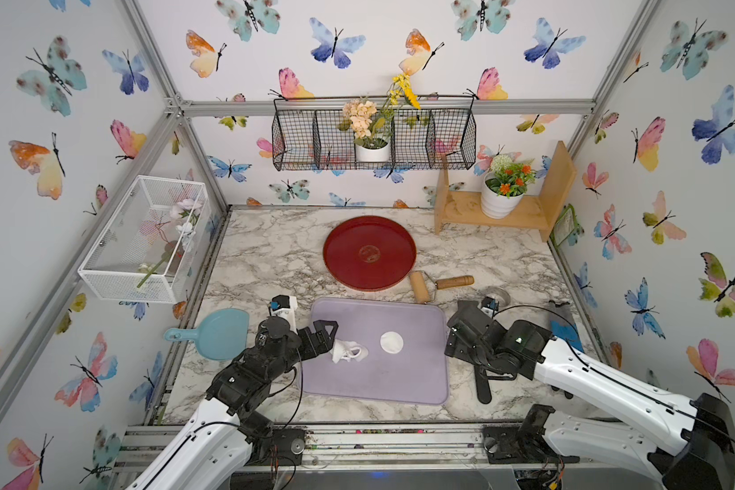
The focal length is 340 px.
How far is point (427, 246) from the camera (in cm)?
112.8
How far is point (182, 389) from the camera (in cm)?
83.8
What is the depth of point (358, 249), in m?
1.111
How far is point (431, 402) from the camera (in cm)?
80.7
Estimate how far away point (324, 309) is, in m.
0.973
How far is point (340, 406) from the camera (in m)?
0.812
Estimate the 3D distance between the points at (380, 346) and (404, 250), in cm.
33.8
